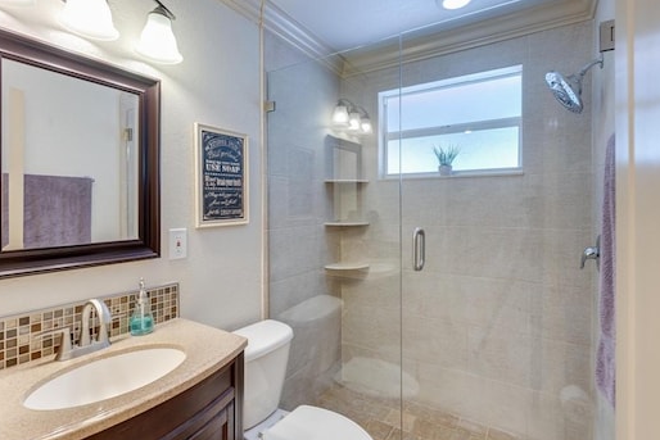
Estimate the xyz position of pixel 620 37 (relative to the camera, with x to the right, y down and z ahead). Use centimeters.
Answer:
(50, -32, 57)

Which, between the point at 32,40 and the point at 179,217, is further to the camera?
the point at 179,217

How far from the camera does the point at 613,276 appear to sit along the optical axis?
1.11 metres

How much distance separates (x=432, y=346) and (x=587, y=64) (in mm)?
1863

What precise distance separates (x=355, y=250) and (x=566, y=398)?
1430mm

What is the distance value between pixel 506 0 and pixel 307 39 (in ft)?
3.85

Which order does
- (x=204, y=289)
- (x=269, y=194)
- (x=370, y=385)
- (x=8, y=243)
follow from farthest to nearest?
1. (x=370, y=385)
2. (x=269, y=194)
3. (x=204, y=289)
4. (x=8, y=243)

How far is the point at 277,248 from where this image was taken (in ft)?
6.50

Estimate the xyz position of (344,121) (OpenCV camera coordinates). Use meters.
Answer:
(0.10, -0.72, 2.31)

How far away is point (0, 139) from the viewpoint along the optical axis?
91cm

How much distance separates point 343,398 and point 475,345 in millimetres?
933

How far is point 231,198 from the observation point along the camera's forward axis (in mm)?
1656

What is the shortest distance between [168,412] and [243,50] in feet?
5.43

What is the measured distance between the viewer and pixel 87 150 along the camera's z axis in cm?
112

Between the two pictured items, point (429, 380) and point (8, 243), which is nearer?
point (8, 243)

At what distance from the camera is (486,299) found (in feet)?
6.84

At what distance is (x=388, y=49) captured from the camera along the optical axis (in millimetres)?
2086

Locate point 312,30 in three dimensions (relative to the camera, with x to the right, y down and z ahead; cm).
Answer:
(-12, -125, 204)

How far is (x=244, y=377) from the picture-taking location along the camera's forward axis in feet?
4.45

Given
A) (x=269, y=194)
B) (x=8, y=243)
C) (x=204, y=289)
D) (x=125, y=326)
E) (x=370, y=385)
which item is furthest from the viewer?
(x=370, y=385)

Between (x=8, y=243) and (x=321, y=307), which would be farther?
(x=321, y=307)

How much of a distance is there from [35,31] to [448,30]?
2.03 metres

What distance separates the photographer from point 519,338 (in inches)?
79.2
